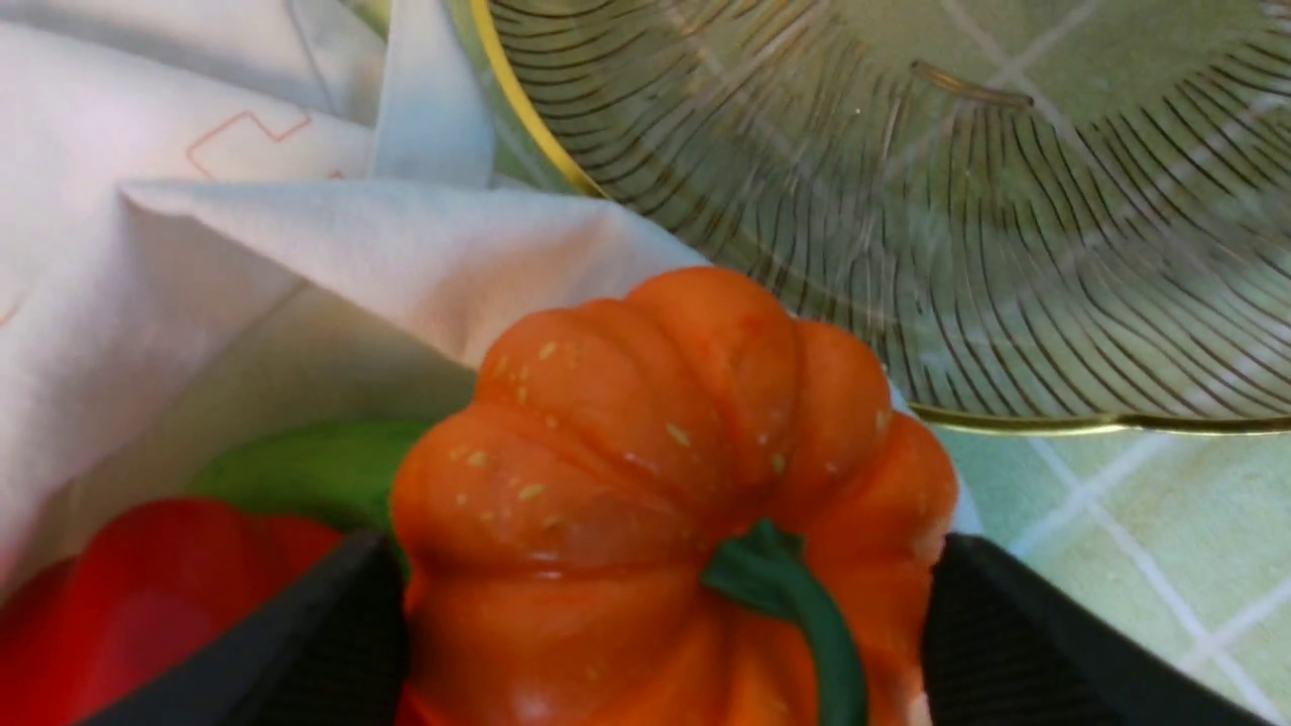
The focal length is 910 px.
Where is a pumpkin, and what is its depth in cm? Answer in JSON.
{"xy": [674, 505], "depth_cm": 10.5}
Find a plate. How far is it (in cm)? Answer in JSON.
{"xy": [983, 169], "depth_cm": 20.9}
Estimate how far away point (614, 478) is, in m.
0.104
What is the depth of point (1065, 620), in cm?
9.2
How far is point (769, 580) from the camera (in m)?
0.105
